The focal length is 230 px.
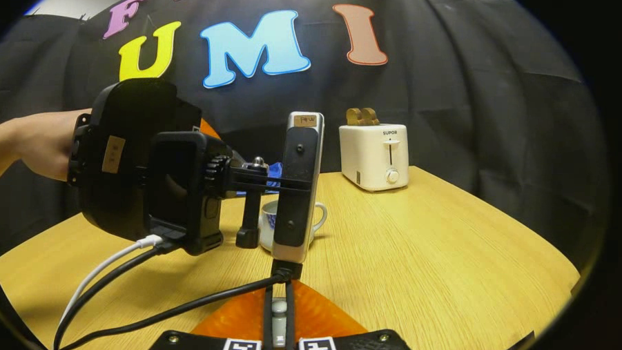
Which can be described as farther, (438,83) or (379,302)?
(438,83)

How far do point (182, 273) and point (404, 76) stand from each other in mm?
866

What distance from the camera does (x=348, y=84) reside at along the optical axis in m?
0.66

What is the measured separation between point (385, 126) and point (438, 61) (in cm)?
54.6

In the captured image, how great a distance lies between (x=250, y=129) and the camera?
0.67 m

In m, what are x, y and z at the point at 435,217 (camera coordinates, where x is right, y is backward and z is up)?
(0.227, -0.345, -0.081)

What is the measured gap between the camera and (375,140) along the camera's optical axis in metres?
0.47

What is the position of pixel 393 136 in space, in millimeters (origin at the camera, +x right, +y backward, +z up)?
(188, -464, 98)

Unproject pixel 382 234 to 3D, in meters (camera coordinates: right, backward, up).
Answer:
(0.111, -0.314, -0.100)

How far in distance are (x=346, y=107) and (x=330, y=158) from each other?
0.645ft

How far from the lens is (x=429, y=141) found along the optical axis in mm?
713

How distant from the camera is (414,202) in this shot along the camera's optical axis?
42.0 cm

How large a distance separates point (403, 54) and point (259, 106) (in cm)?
57.0

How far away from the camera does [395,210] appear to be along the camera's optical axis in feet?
1.28

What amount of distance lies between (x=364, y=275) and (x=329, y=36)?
760 mm

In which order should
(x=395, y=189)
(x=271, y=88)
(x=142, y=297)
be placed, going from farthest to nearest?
(x=271, y=88), (x=395, y=189), (x=142, y=297)

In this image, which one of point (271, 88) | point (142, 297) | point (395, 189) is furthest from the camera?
point (271, 88)

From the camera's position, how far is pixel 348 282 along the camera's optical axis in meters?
0.22

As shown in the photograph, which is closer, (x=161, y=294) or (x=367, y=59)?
(x=161, y=294)

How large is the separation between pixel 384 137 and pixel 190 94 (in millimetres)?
615

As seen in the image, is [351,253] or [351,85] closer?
[351,253]

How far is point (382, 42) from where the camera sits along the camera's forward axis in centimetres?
62.5

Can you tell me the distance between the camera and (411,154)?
72.4 centimetres
